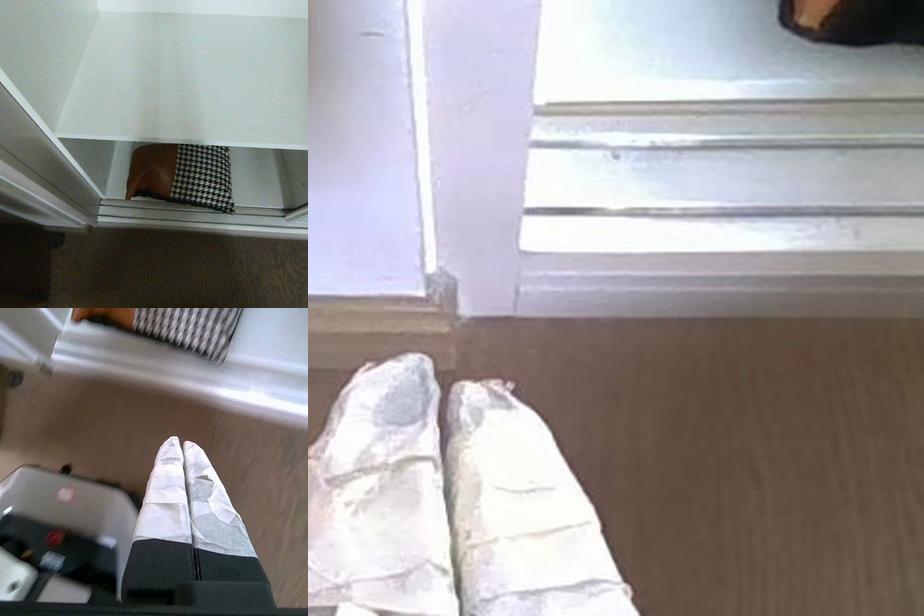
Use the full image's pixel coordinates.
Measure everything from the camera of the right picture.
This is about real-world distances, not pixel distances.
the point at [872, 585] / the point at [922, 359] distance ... 135 mm
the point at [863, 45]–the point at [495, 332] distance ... 242 mm
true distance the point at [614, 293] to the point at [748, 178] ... 92 mm
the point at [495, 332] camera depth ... 744 mm
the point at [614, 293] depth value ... 735 mm
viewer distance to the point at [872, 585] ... 718 mm
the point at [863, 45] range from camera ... 711 mm
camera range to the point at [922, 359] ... 770 mm
